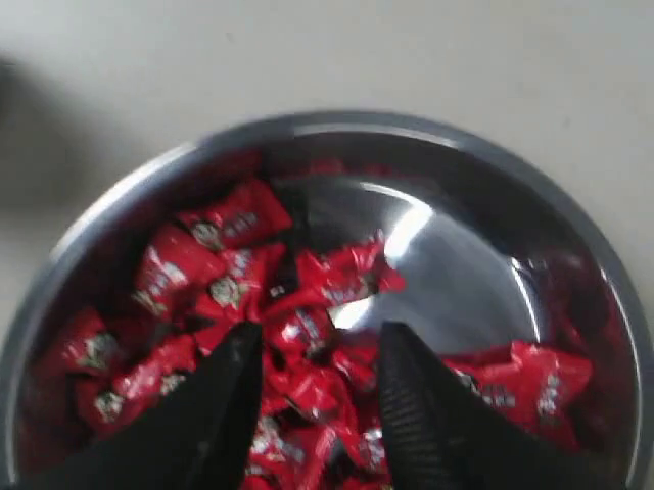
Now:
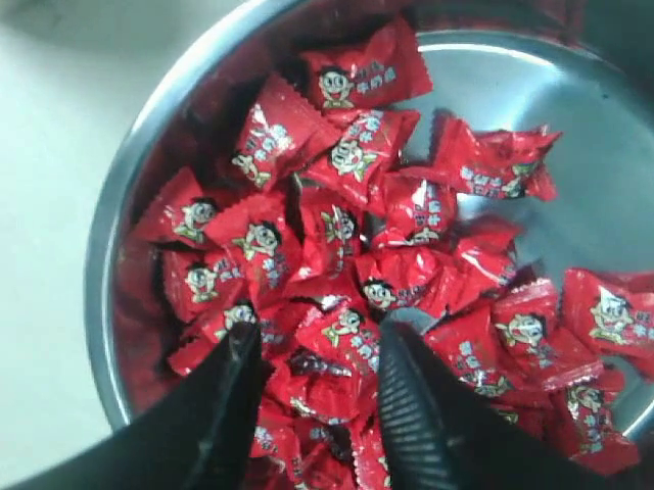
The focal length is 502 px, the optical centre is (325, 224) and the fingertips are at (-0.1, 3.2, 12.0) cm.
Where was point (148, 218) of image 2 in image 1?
[52, 352]
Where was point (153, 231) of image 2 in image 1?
[58, 364]
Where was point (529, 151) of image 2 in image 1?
[367, 262]
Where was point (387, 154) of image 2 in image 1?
[258, 285]
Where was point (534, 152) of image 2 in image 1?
[371, 261]
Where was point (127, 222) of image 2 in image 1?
[35, 351]
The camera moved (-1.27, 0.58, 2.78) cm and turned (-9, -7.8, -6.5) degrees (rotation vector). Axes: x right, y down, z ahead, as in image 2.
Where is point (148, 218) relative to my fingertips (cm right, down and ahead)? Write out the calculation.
Same point in image 1: (52, 352)
Lens distortion: small, but the parallax is too slight for a reliable depth
Depth by eye ~ 15.8 cm
Right of the camera = (x - centre x) * depth / focal length = (148 - 325) * 15.8 / 502 = -5.6 cm
Down from the camera = (y - centre y) * depth / focal length = (218 - 224) * 15.8 / 502 = -0.2 cm
Offset = (right, down, depth) - fingertips = (-5.6, -0.2, 15.8) - (-0.1, 3.2, 12.0) = (-5.5, -3.4, 3.8) cm
Between the fingers? no
